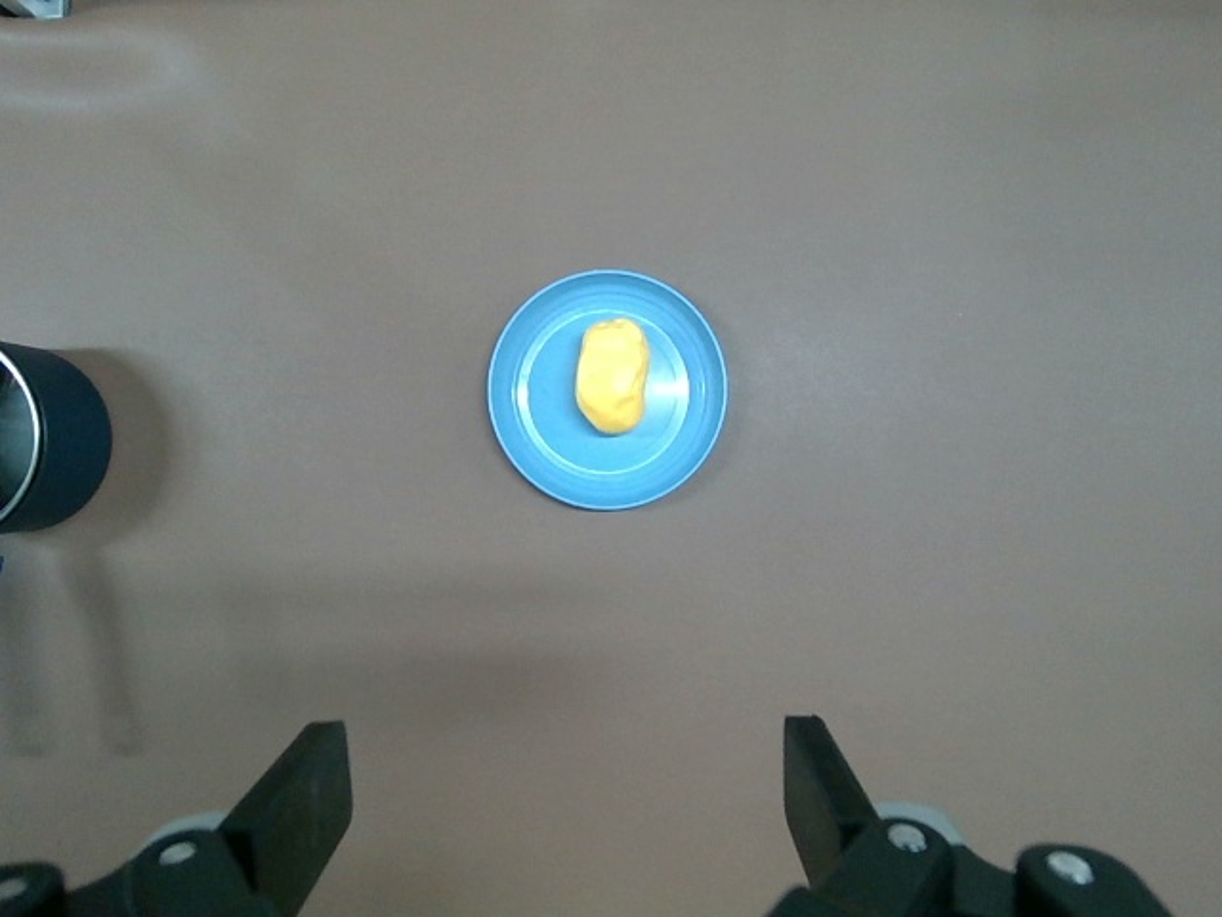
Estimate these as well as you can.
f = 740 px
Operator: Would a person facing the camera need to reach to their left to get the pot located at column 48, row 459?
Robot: no
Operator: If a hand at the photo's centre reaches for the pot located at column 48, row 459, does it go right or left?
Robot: left
